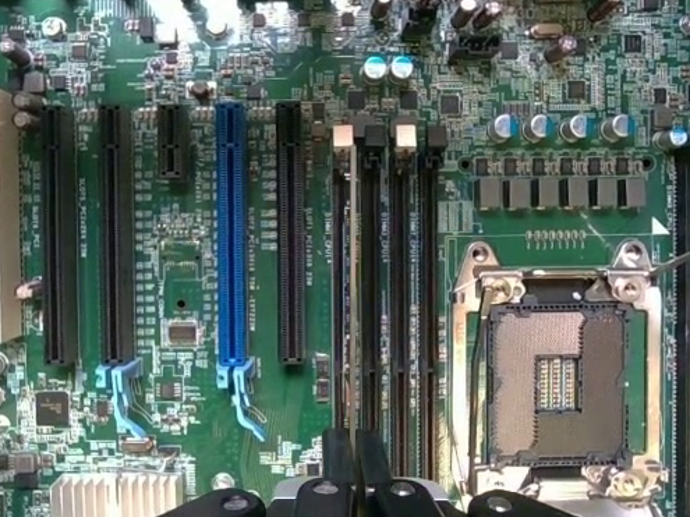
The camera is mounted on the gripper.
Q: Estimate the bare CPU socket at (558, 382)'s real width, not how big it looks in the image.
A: about 4.9 centimetres
